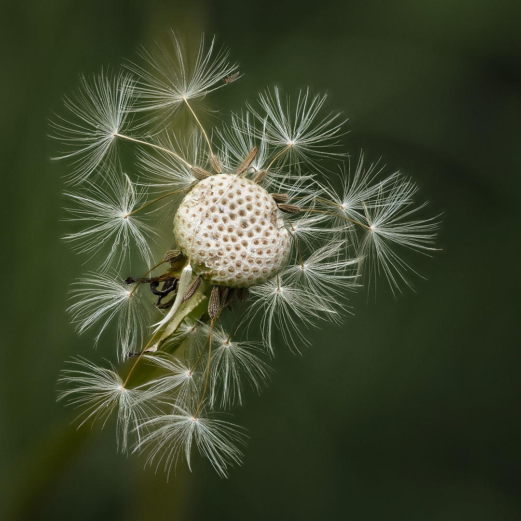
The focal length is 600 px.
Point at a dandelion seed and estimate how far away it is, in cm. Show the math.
Position in the image: (180, 75)
Endpoints: (138, 88), (235, 65)
Apparent size = √((235 - 138)² + (88 - 65)²) = 100 px
Physical size ≈ 1.1 cm
Distance = focal length · physical size / apparent size = 600 · 1.1 / 100 = 6.6 cm
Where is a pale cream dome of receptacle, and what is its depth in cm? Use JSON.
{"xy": [232, 232], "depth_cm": 5.0}
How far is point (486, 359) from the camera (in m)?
0.086
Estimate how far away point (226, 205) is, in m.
0.050
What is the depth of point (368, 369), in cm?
8.4
